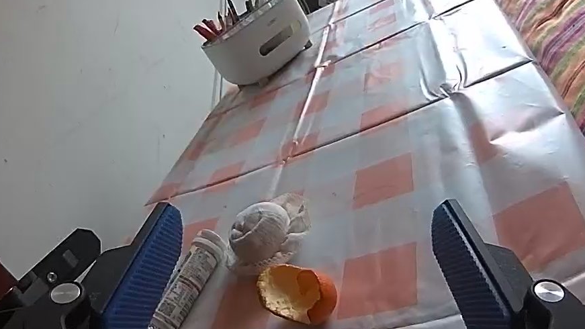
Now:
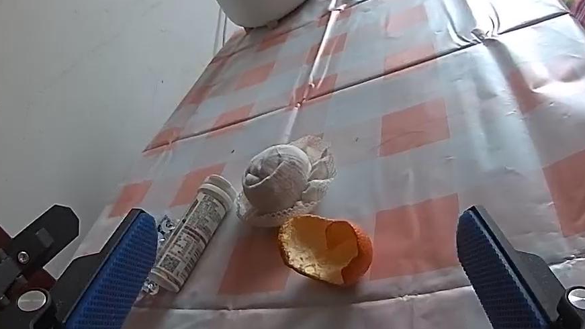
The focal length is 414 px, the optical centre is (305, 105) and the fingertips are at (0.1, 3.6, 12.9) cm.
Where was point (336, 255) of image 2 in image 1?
[306, 300]
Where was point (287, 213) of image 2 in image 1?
[266, 263]
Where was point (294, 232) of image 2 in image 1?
[271, 280]
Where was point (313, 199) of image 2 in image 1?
[290, 250]
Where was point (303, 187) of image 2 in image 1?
[282, 240]
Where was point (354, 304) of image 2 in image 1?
out of view
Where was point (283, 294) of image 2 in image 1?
out of view
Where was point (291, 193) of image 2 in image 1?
[270, 245]
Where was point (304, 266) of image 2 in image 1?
[280, 309]
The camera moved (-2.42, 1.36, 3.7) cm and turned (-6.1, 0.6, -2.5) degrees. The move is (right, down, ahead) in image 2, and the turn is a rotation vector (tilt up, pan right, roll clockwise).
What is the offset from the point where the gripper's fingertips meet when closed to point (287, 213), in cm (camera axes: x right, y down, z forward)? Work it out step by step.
Same point in image 1: (266, 263)
Lens distortion: small
Corrected for the turn = (266, 263) rotated by (6.1, -0.6, 2.5) degrees = (257, 213)
Parallax in x = 257 - 287 = -30 px
Pixels from centre = 257 - 305 = -48 px
Depth = (focal length × move right - pixels from centre × move ahead) / parallax = (414 × (-2.42) - (-48) × 3.7) / (-30) = (-1001.88 - (-177.6)) / (-30) = -824.28 / (-30) = 27.5 cm
Right of the camera ≈ -1.3 cm
Down from the camera ≈ 7.4 cm
From the fingertips = (right, down, depth) - fingertips = (-1.3, 7.4, 27.5) - (0.1, 3.6, 12.9) = (-1.4, 3.8, 14.6) cm
Would closing now pinch that exact spot? no
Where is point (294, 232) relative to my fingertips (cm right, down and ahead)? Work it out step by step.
Same point in image 1: (271, 280)
Lens distortion: too large to triangulate
Estimated depth ≈ 24.5 cm
Right of the camera ≈ -0.7 cm
Down from the camera ≈ 7.8 cm
From the fingertips = (right, down, depth) - fingertips = (-0.7, 7.8, 24.5) - (0.1, 3.6, 12.9) = (-0.8, 4.2, 11.6) cm
Would closing now pinch that exact spot? no
